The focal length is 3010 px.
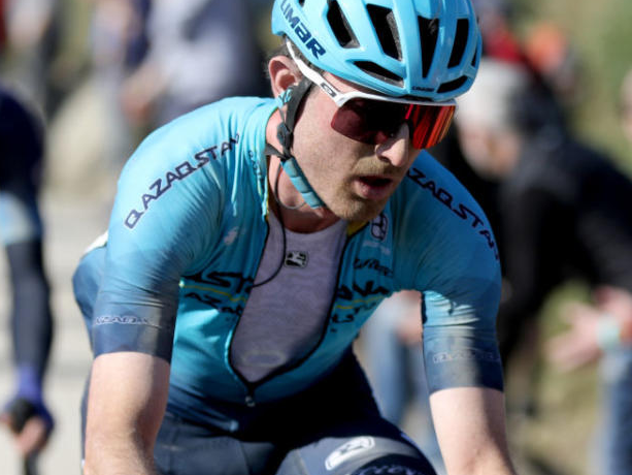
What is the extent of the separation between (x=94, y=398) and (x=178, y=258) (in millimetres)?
349

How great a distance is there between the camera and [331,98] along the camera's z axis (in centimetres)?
623

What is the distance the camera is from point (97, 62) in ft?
99.6

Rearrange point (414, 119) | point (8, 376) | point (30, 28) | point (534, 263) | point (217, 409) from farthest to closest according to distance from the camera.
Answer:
point (30, 28) → point (8, 376) → point (534, 263) → point (217, 409) → point (414, 119)

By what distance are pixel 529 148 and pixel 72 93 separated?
2443cm

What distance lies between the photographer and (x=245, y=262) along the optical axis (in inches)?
267

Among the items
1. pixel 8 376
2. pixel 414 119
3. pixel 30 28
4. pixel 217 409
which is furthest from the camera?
pixel 30 28

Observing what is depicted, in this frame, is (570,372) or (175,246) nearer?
(175,246)

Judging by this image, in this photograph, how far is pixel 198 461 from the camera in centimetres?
749

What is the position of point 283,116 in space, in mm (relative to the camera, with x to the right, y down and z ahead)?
(-71, -260, 6461)

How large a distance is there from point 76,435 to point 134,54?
21.2 ft

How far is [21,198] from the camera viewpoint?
34.7 feet

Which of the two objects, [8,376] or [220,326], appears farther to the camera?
[8,376]

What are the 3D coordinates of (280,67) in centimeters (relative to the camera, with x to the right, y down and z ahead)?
(-8, -37, 660)

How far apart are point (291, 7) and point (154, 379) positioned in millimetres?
875

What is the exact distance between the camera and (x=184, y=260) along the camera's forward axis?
632 cm

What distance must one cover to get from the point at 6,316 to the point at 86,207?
855 centimetres

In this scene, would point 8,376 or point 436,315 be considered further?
point 8,376

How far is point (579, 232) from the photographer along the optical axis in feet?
46.8

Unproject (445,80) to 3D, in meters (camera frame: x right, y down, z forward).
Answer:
(0.27, -0.32, 6.15)

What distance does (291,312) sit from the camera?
7.07 meters

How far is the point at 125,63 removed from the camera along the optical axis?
85.7 ft

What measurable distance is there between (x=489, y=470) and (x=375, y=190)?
2.38ft
